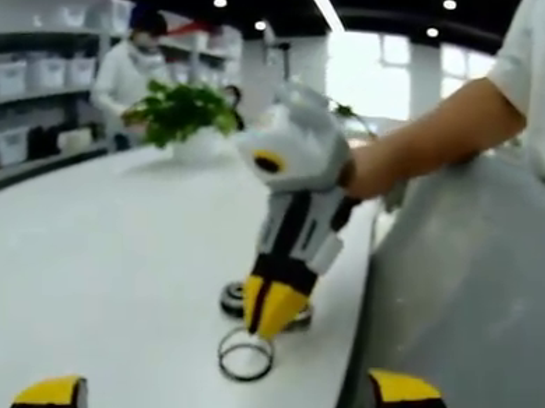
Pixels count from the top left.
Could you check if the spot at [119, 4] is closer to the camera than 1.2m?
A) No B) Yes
A
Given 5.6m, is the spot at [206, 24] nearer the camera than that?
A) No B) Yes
B
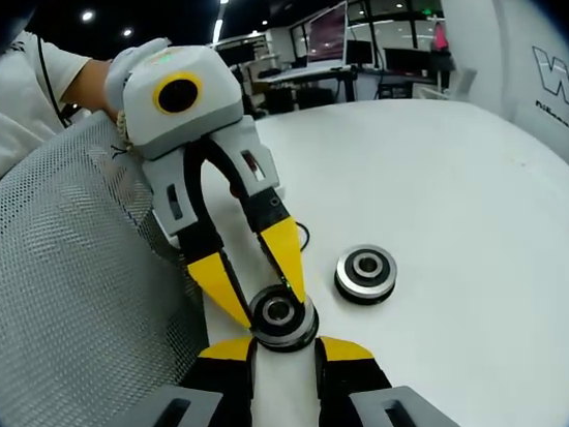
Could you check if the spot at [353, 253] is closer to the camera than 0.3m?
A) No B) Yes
B
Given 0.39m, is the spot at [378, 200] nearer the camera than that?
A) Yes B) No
A
